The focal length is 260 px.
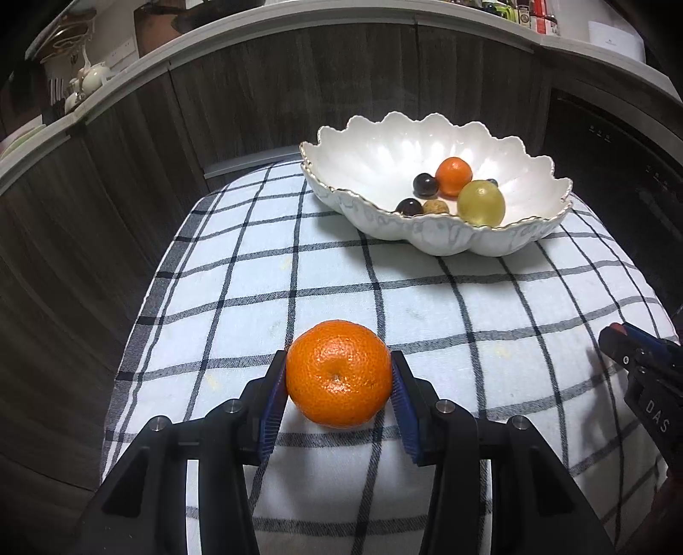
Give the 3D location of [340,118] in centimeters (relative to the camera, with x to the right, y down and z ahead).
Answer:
(0.3, -41.2, 52.8)

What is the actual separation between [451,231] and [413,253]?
2.73 inches

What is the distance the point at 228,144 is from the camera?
1.798 feet

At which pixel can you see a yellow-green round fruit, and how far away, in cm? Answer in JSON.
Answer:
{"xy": [481, 202], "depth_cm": 19.1}

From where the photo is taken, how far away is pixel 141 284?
2.486ft

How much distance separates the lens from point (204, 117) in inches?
18.82

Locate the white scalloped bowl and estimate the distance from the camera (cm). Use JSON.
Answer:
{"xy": [436, 239], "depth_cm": 15.4}

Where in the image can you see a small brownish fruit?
(436, 207)

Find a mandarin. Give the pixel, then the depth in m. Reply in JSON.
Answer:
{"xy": [338, 374], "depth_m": 0.092}

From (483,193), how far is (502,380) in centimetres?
15.3

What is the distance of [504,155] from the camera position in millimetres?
256

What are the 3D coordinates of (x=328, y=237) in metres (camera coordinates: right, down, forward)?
(-0.010, -0.048, 0.235)

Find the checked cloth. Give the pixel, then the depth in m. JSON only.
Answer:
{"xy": [342, 277], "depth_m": 0.201}

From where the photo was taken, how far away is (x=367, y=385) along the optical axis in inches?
3.54

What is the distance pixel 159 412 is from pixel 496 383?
0.221 meters

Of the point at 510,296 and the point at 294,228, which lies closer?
the point at 510,296

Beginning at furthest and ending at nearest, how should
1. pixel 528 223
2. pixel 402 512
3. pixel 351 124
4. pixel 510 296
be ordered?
1. pixel 351 124
2. pixel 510 296
3. pixel 528 223
4. pixel 402 512

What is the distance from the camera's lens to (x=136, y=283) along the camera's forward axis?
72.8 cm

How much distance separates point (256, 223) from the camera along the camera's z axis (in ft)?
0.858

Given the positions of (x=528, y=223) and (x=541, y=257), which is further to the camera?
(x=541, y=257)

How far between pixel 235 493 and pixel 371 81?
2.216 ft

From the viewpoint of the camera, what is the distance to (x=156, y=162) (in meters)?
0.537
